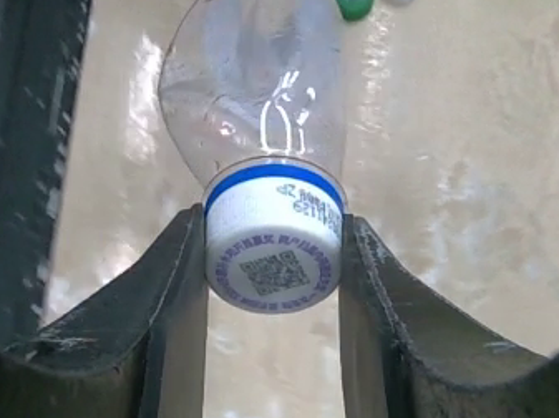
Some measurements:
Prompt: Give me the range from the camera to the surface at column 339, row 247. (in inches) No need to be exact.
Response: 5 inches

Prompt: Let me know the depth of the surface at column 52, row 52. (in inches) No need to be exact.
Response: 17 inches

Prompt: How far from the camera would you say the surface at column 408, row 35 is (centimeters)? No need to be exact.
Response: 45 centimeters

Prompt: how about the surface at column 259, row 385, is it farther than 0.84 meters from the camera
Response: No

